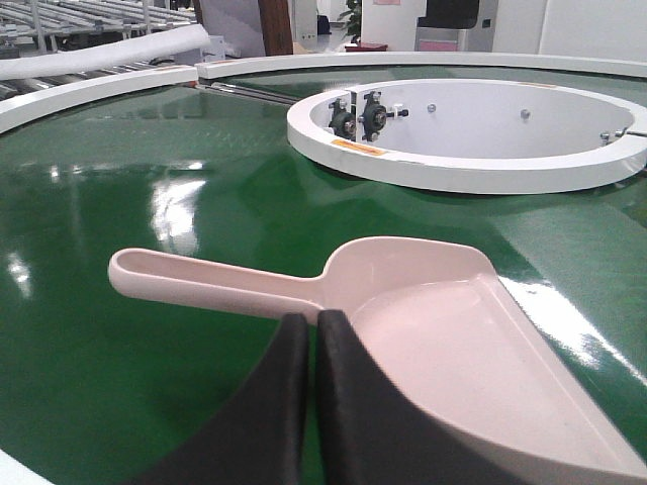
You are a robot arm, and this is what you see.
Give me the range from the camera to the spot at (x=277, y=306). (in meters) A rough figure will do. I'd say 0.29 meters.
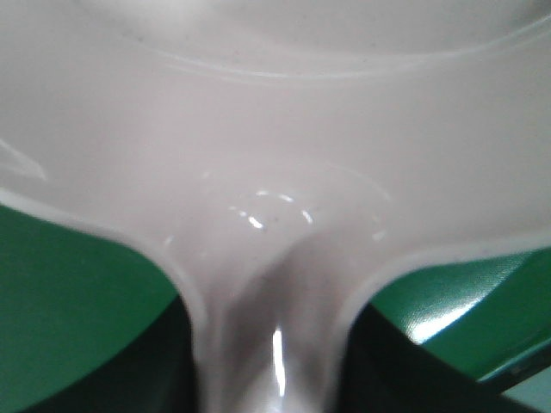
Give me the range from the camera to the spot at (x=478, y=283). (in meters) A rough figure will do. I'd say 0.19 meters.
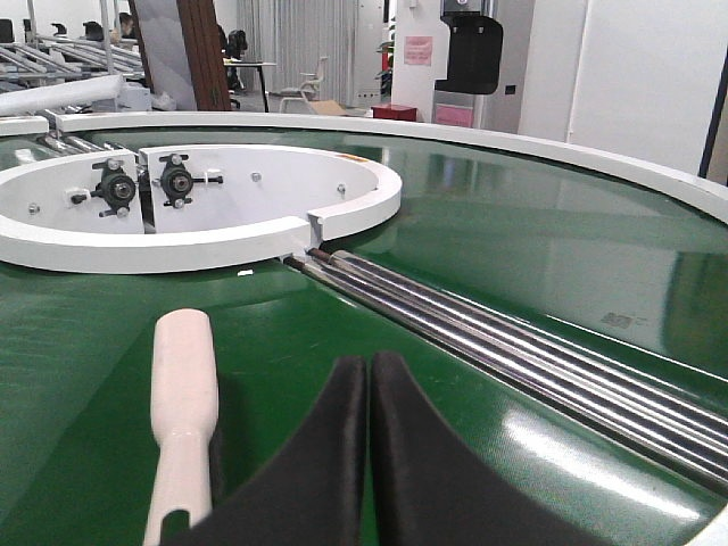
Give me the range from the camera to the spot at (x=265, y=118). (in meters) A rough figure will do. I'd say 1.70 meters.
